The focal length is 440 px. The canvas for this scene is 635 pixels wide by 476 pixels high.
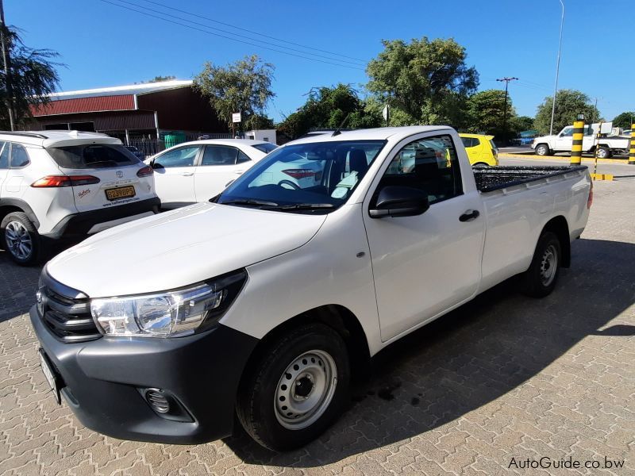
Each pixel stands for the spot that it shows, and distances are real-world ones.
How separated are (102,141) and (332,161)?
4411mm

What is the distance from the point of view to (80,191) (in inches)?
224

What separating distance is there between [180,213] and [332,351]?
1.51 metres

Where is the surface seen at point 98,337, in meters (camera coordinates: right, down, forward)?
(-1.03, 0.47, 2.05)

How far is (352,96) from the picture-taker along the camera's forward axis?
135 feet

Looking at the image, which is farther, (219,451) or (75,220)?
(75,220)

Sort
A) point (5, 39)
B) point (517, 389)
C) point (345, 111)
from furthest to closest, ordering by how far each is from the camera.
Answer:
1. point (345, 111)
2. point (5, 39)
3. point (517, 389)

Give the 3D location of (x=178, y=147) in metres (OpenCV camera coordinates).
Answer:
(-2.76, -1.80, 8.74)

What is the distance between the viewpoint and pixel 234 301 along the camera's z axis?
202cm

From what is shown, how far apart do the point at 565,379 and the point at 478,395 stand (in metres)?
0.71

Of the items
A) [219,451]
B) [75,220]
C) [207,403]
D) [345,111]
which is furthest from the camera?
[345,111]

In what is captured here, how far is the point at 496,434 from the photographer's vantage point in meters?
2.58

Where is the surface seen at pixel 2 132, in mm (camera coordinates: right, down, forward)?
(-4553, -1533, 6340)

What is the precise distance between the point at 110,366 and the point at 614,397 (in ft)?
10.2

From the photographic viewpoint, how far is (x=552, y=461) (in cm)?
236

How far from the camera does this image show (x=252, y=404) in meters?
2.16

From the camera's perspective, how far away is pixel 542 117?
76.4 meters

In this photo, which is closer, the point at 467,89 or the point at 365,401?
the point at 365,401

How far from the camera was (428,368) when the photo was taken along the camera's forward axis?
334 centimetres

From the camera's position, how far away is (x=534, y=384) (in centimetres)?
309

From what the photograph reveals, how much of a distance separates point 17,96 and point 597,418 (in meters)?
21.2

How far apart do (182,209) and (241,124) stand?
31700 millimetres

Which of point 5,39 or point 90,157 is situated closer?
point 90,157
